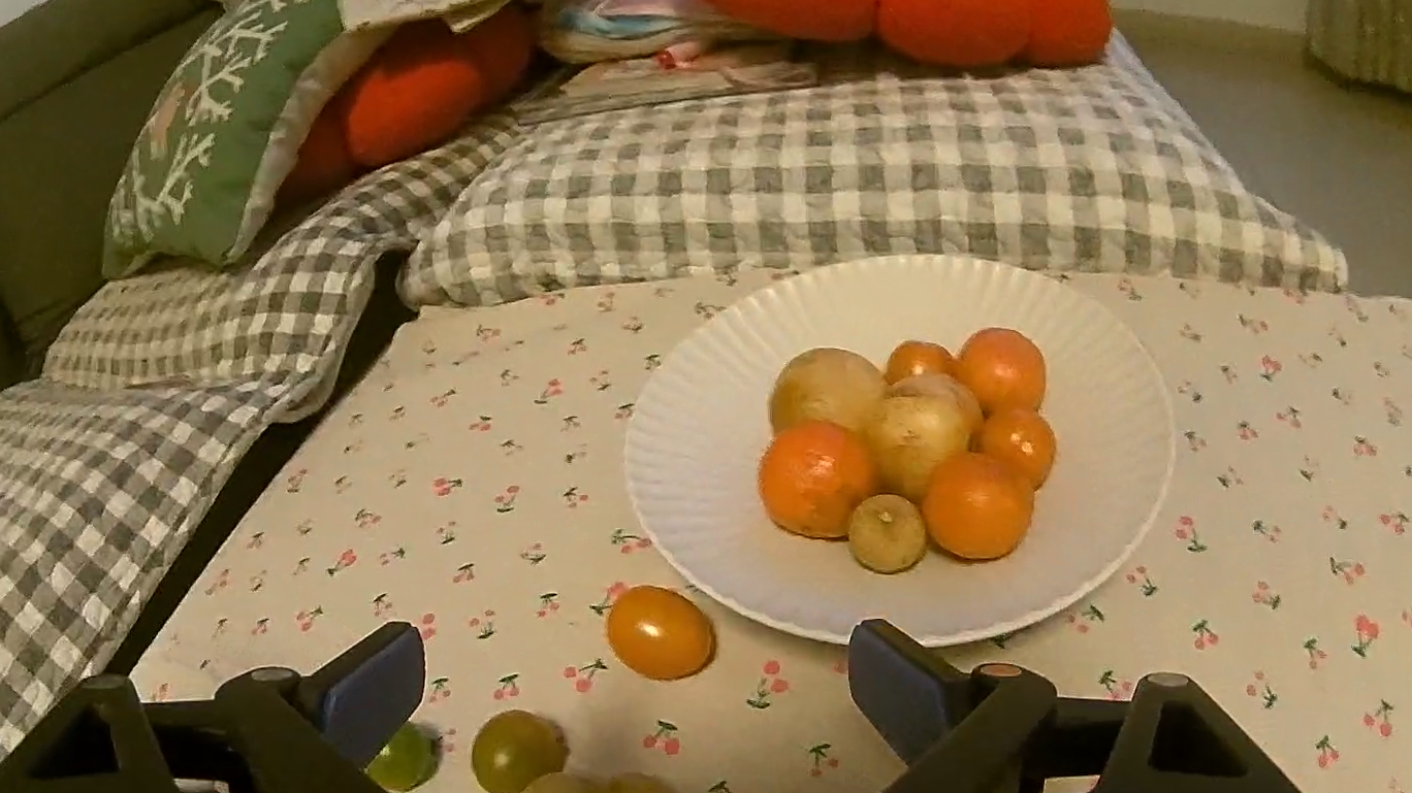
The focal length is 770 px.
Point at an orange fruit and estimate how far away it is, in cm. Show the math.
Location: (661, 630)
Opposite edges: (613, 601), (706, 667)
Size in the image = √((706 − 613)² + (667 − 601)²) = 114 px
Physical size ≈ 3.9 cm
Distance = focal length × physical size ÷ size in the image = 770 × 3.9 ÷ 114 = 26.3 cm
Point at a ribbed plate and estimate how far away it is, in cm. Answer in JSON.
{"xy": [1128, 411], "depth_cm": 24.0}
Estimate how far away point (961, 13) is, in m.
0.396
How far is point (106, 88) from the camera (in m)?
0.713
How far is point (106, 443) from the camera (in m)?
0.407
